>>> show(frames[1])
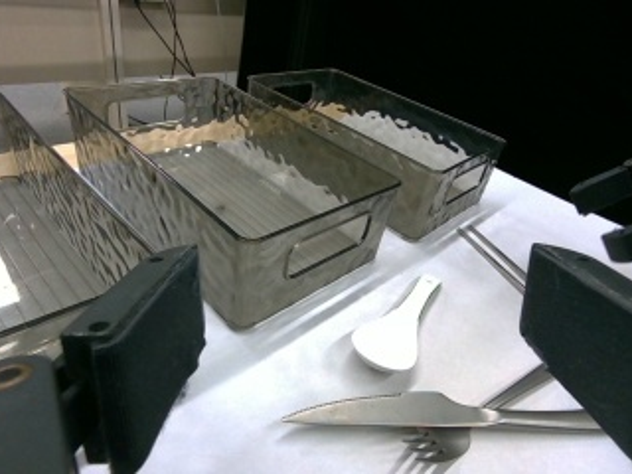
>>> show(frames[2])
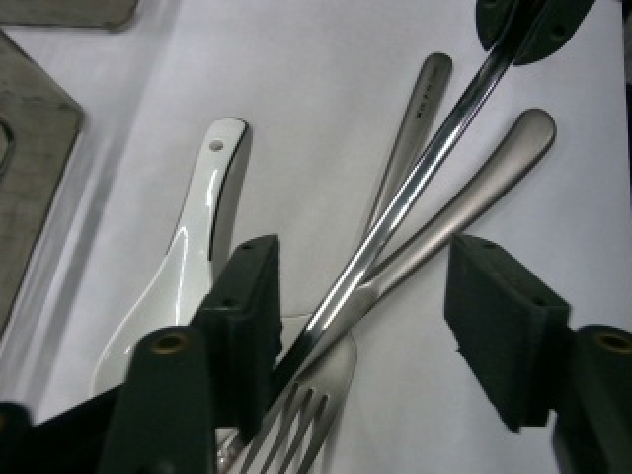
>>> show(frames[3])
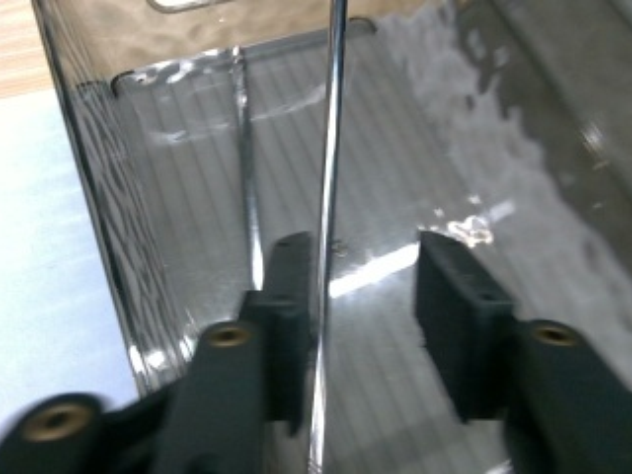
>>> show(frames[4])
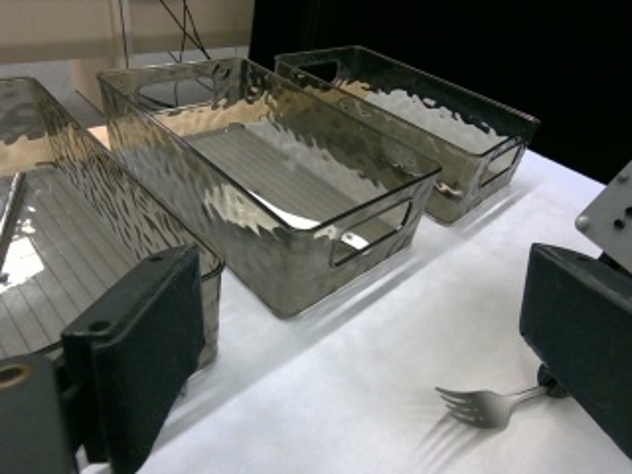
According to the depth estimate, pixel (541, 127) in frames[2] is 7 in from the camera.
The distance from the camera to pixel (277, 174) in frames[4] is 17 in.
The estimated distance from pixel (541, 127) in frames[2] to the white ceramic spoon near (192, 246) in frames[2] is 6 in.
